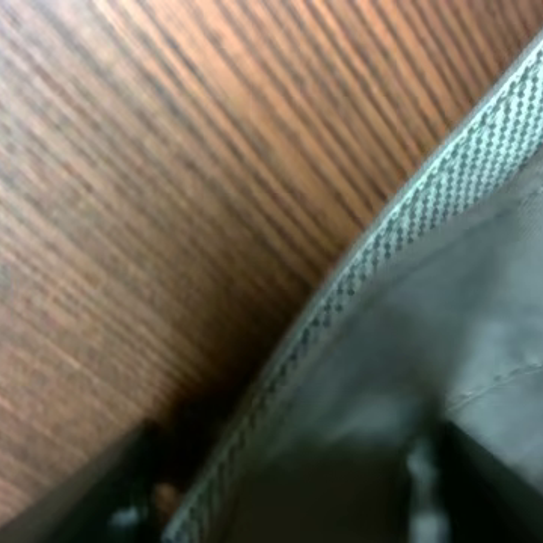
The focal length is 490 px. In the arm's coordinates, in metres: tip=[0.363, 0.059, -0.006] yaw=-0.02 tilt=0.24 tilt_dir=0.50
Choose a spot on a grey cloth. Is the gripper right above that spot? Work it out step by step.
Grey cloth: at (536, 376)
Spot straight below the gripper: (296, 445)
Gap right in the picture ≈ 0.051 m
Gap up in the picture ≈ 0.009 m
Picture right, in the arm's axes = (cos(yaw), sin(yaw)) = (cos(-0.02), sin(-0.02)) = (1.000, -0.020)
Picture up, in the arm's axes = (-sin(yaw), cos(yaw)) = (0.020, 1.000)
Move = gap right × picture right + gap up × picture up = 0.051 × (1.000, -0.020) + 0.009 × (0.020, 1.000) = (0.051, 0.008) m
Goal = tip + move = (0.363, 0.059) + (0.051, 0.008) = (0.414, 0.067) m
Distance to move = √(0.051² + 0.008²) = 0.052 m
Lined up (within 0.02 m)? 0.052 ≥ 0.02, so no
